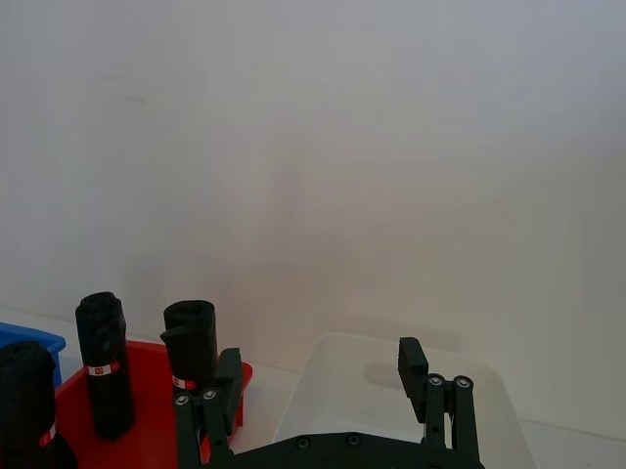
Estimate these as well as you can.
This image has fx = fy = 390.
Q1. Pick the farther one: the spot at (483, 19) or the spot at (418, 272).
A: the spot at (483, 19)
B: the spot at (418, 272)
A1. B

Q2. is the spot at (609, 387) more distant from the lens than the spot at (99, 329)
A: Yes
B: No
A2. A

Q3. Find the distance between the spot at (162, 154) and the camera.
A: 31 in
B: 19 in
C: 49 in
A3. B

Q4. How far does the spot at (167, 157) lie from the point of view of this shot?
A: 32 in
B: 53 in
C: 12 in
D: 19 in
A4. D

